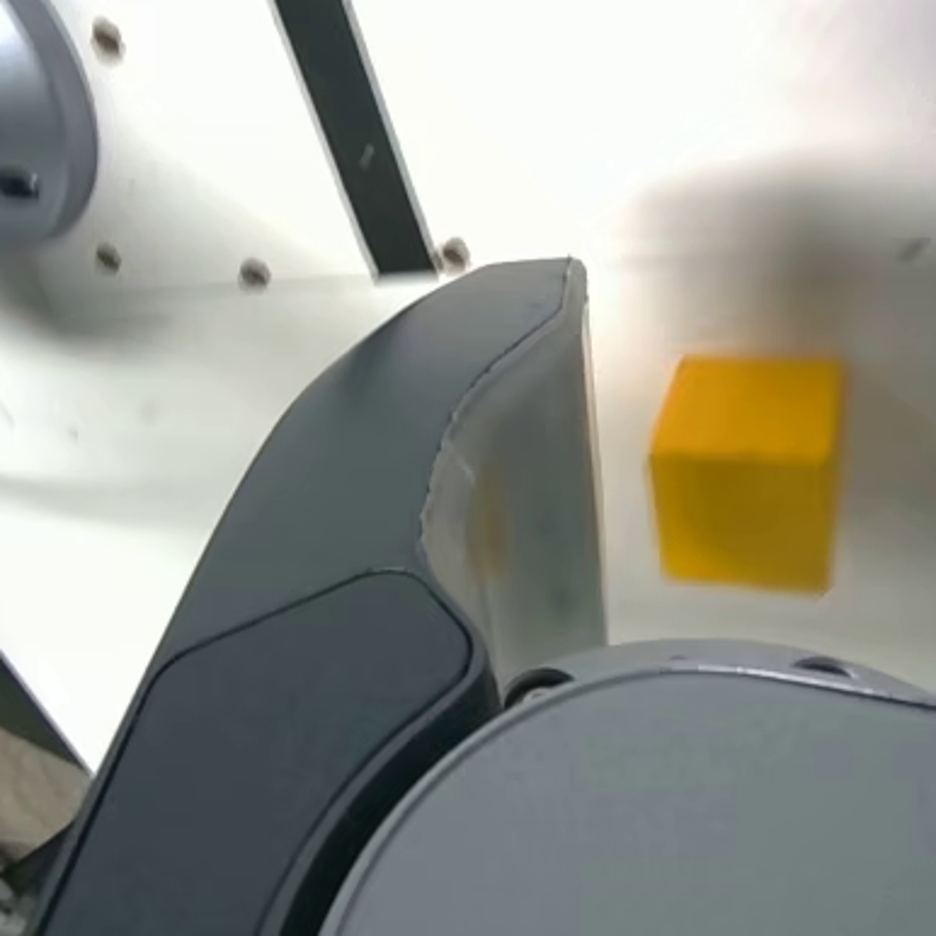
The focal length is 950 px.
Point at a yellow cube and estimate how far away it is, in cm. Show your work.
Pixel: (745, 440)
Endpoints: (738, 582), (750, 359)
Apparent span = sqrt((750 - 738)^2 + (582 - 359)^2) = 223 px
Actual span ≈ 5.3 cm
Distance = focal length * actual span / apparent span = 950 * 5.3 / 223 = 22.6 cm
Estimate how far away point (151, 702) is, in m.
0.069
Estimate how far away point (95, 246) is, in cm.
28.1
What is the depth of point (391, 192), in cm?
24.0
